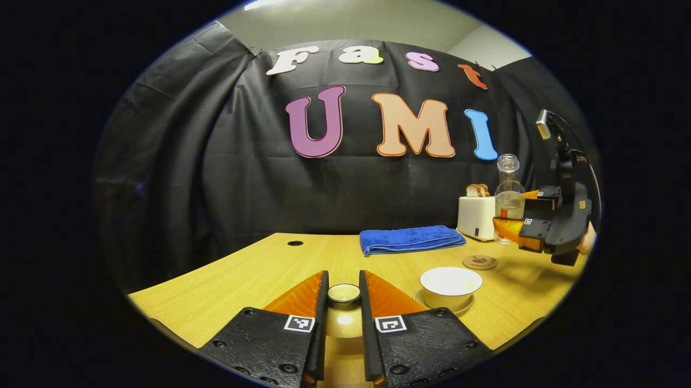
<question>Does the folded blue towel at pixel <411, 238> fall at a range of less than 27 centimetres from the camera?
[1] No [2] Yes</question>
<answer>1</answer>
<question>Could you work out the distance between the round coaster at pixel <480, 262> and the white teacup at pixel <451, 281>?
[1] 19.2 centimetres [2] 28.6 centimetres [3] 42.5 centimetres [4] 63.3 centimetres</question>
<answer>1</answer>
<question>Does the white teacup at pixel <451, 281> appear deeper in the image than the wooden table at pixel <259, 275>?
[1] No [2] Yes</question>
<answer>1</answer>
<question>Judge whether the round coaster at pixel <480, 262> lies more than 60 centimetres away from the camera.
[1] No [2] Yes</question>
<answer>1</answer>
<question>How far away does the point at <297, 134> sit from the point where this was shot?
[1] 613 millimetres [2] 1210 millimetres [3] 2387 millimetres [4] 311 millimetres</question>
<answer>1</answer>
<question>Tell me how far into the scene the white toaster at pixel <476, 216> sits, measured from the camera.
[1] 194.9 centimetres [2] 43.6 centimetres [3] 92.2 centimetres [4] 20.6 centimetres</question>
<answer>2</answer>
